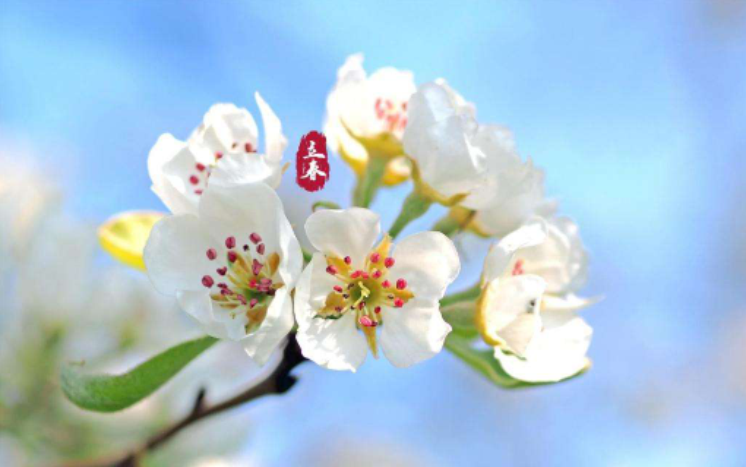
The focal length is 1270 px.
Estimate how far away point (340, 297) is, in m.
0.248
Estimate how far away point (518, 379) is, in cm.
24.6
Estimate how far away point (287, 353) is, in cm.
25.3
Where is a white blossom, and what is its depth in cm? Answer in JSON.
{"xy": [230, 265], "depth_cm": 24.8}
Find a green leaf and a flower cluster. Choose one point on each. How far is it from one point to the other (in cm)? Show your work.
Green leaf: pixel (129, 381), depth: about 24.6 cm
Flower cluster: pixel (353, 248), depth: about 24.4 cm
Difference in the image plane: about 5.0 cm
Depth difference = 24.6 - 24.4 = 0.2 cm
Straight-line distance = sqrt(difference in the image plane^2 + depth difference^2) = sqrt(5.0^2 + 0.2^2) = 5.0 cm
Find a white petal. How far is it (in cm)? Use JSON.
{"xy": [325, 331], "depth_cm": 23.9}
